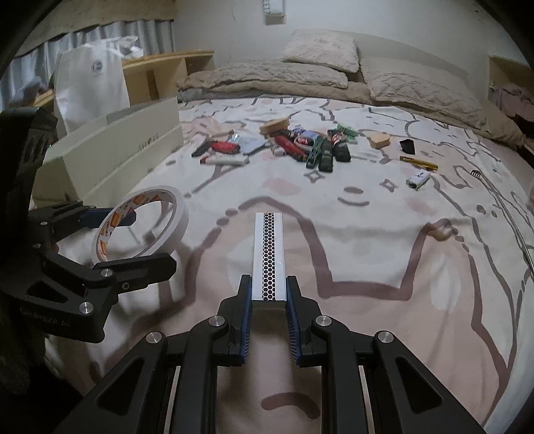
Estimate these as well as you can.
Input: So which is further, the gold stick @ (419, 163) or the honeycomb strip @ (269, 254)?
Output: Looks like the gold stick.
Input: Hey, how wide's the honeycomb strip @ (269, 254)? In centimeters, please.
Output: About 1.9 cm.
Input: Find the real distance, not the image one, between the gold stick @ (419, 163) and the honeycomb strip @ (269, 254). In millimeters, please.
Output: It comes to 339 mm.
